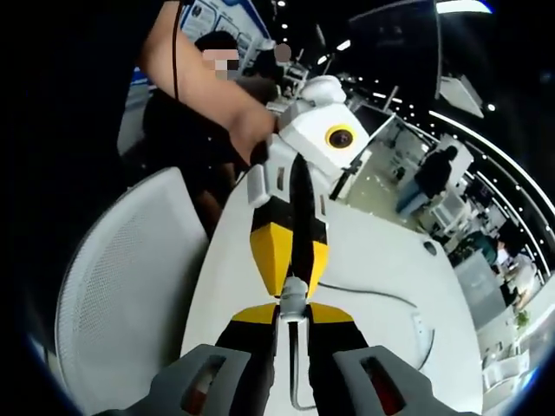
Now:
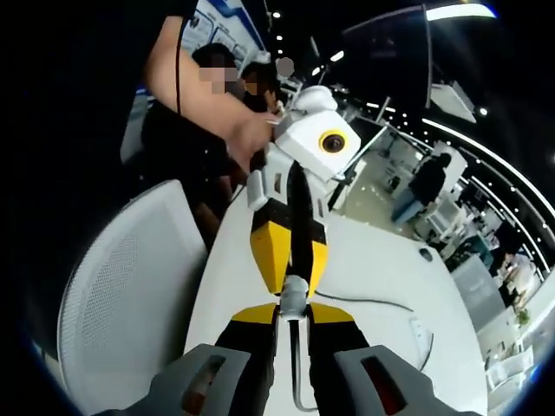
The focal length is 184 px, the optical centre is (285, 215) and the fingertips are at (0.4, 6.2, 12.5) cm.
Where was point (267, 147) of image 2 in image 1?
[270, 139]
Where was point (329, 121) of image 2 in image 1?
[336, 115]
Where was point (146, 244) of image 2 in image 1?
[145, 234]
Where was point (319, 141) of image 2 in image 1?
[326, 136]
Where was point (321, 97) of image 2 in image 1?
[329, 88]
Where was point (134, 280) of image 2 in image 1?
[133, 270]
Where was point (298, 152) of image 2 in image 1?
[303, 145]
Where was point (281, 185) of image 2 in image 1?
[284, 181]
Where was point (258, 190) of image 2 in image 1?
[260, 186]
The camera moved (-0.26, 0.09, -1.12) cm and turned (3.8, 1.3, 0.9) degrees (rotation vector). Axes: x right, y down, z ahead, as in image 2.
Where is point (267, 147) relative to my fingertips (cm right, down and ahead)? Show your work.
Match in image 1: (270, 139)
Lens distortion: small
Without the rotation = (270, 139) rotated by (-3.8, -1.3, -0.9) degrees = (265, 153)
Parallax in y = 153 - 147 = 6 px, too small to triangulate
Depth ≈ 17.2 cm
Right of the camera ≈ -1.8 cm
Down from the camera ≈ -6.7 cm
From the fingertips = (right, down, depth) - fingertips = (-1.8, -6.7, 17.2) - (0.4, 6.2, 12.5) = (-2.2, -12.9, 4.7) cm
Between the fingers? no
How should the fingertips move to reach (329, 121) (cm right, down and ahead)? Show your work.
Match in image 1: (336, 115)
Lens distortion: too large to triangulate
Depth ≈ 14.4 cm
Right of the camera ≈ 3.8 cm
Down from the camera ≈ -8.3 cm
From the fingertips = (right, down, depth) - fingertips = (3.8, -8.3, 14.4) - (0.4, 6.2, 12.5) = (3.4, -14.5, 1.9) cm
Between the fingers? no
